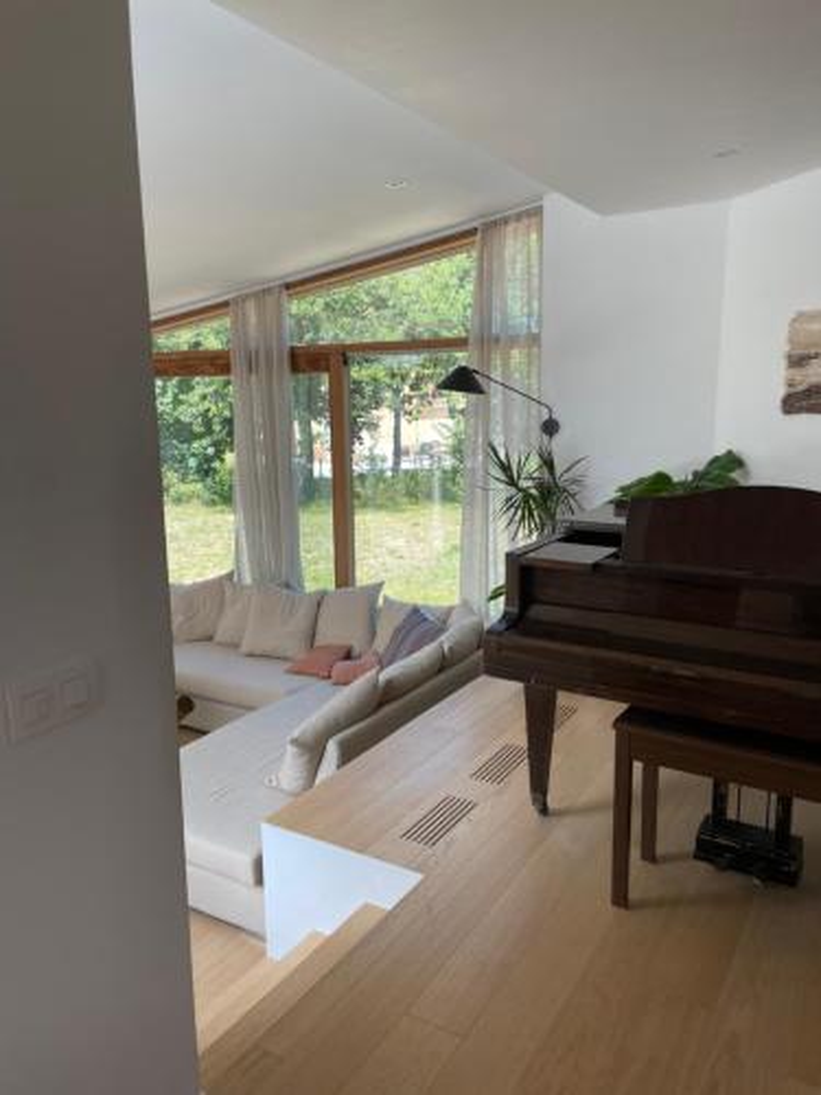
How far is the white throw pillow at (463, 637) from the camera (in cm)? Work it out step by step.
Edges: (479, 616), (447, 666)
Physical size ≈ 33.5 cm
Size in pixels = √((479 - 447)² + (666 - 616)²) = 59 px
Focal length ≈ 800 px
Distance from the camera = focal length × physical size / size in pixels = 800 × 33.5 / 59 = 454.2 cm
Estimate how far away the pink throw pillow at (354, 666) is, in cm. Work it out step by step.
Edges: (329, 676), (379, 662)
Physical size ≈ 33.0 cm
Size in pixels = √((379 - 329)² + (676 - 662)²) = 52 px
Distance from the camera = focal length × physical size / size in pixels = 800 × 33.0 / 52 = 507.7 cm
